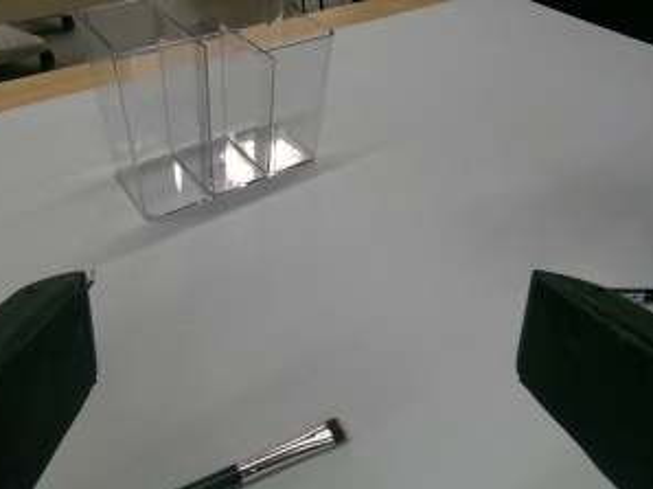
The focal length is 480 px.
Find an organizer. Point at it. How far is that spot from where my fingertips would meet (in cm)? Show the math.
Where the fingertips would meet: pixel (297, 294), depth ~ 11.4 cm
Organizer: pixel (215, 64), depth ~ 23.7 cm
Ahead = object depth - fingertip depth = 23.7 - 11.4 = 12.3 cm
Right of the fingertips ~ -3.0 cm
Down from the fingertips ~ -10.7 cm
Total distance = sqrt(ahead**2 + right**2 + down**2) = sqrt(12.3**2 + (-3.0)**2 + (-10.7)**2) = 16.6 cm
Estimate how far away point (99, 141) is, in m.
0.341
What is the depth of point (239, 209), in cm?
29.3
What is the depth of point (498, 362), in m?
0.222
